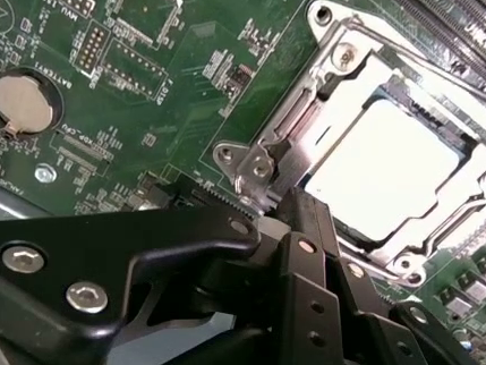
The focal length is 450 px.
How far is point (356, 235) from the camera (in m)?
0.17
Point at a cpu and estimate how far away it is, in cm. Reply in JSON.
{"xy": [382, 167], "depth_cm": 15.5}
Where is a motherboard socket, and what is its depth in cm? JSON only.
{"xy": [330, 61], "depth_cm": 13.9}
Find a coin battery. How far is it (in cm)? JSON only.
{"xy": [24, 102], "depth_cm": 14.9}
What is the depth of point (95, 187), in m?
0.17
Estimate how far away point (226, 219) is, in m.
0.11
